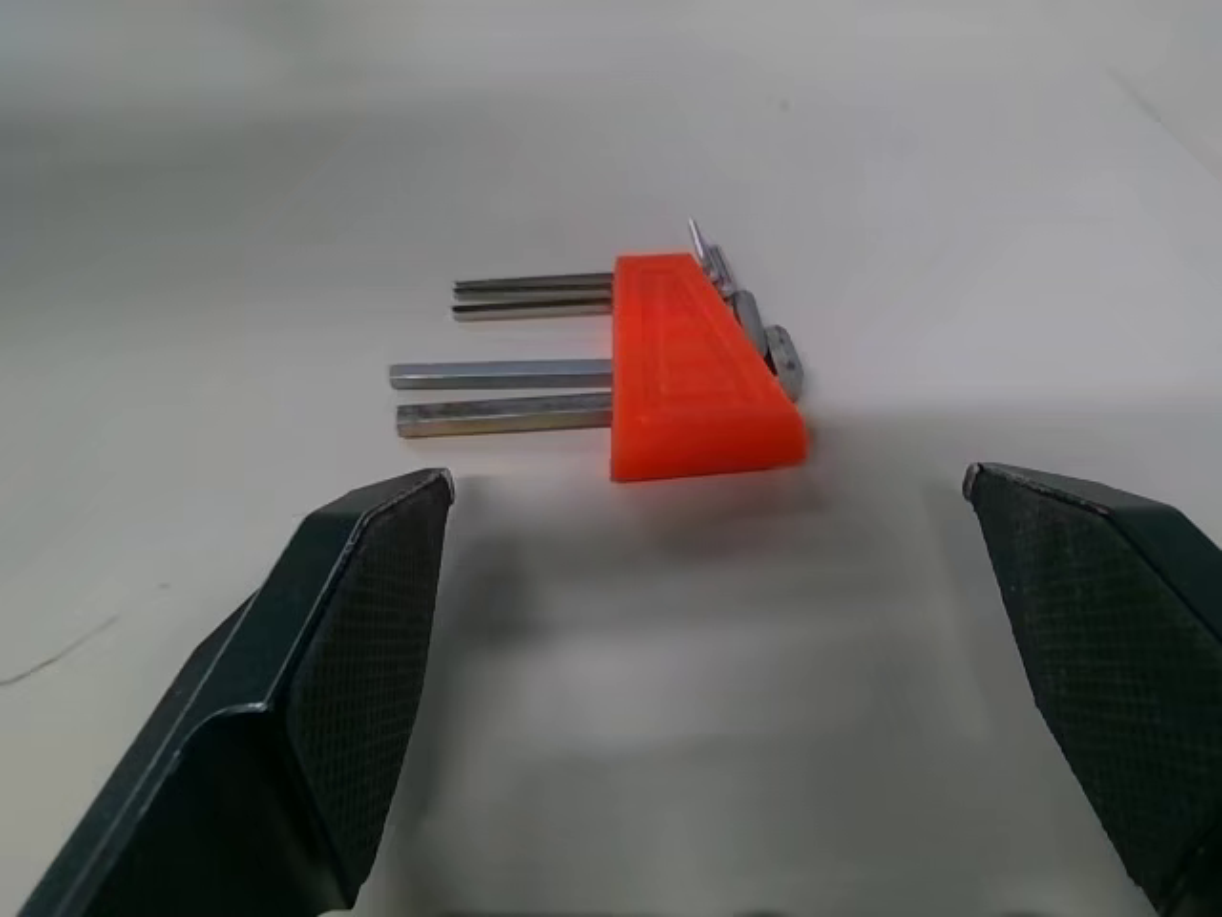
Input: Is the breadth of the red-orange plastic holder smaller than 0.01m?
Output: No
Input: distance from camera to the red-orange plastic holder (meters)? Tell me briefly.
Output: Depth: 0.108m.
